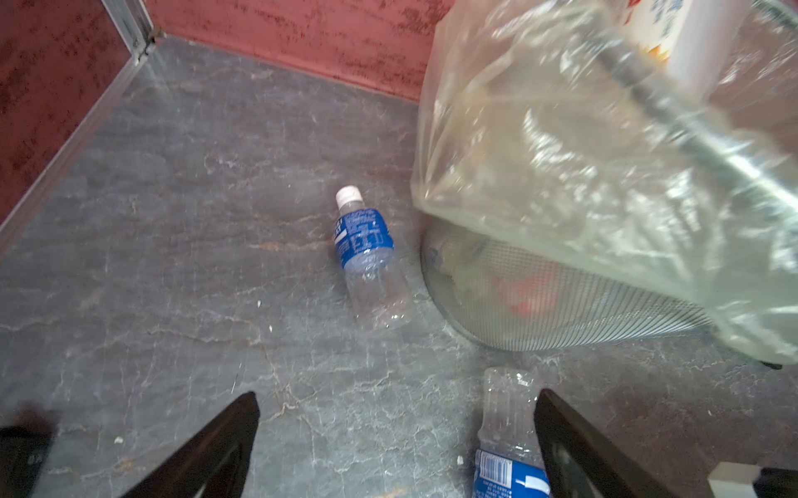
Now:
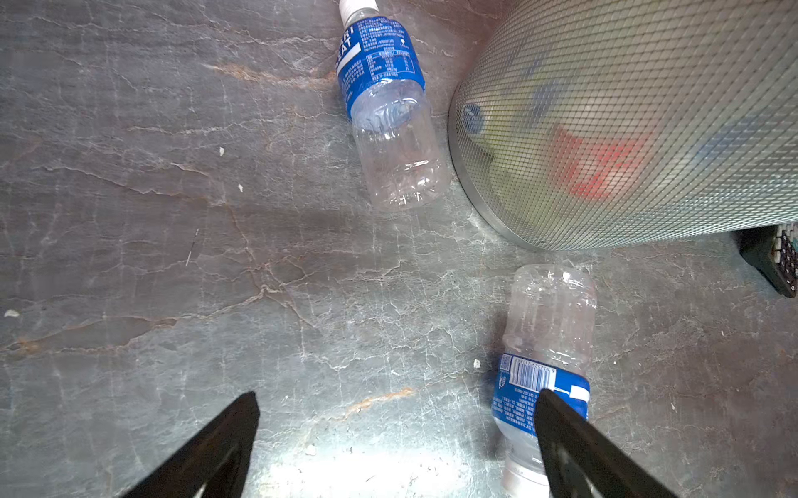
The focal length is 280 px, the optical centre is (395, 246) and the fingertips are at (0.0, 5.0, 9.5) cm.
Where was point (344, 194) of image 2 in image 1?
[344, 323]
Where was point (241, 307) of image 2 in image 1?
[268, 422]
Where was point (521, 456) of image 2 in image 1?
out of view
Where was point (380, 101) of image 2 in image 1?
[361, 264]
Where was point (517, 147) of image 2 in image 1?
[467, 276]
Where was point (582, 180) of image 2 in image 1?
[513, 303]
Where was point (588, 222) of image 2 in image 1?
[526, 333]
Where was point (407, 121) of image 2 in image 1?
[381, 272]
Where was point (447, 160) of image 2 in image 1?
[421, 285]
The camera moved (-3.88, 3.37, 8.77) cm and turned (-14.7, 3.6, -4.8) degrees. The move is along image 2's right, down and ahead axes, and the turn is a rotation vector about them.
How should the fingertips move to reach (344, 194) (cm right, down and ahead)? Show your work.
Same point in image 1: (344, 323)
Lens distortion: small, but non-square pixels can throw off triangulation
Depth ~ 23.1 cm
Right of the camera ~ -4.2 cm
Down from the camera ~ -4.0 cm
From the fingertips = (right, down, depth) - fingertips = (-4.2, -4.0, 23.1) - (0.0, 5.0, 9.5) = (-4.2, -9.0, 13.6) cm
Between the fingers? no
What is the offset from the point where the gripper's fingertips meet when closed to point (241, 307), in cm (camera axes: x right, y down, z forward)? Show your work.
Same point in image 1: (268, 422)
Lens distortion: small, but non-square pixels can throw off triangulation
Depth ~ 19.4 cm
Right of the camera ~ -10.7 cm
Down from the camera ~ 3.9 cm
From the fingertips = (right, down, depth) - fingertips = (-10.7, 3.9, 19.4) - (0.0, 5.0, 9.5) = (-10.7, -1.1, 9.9) cm
Between the fingers? no
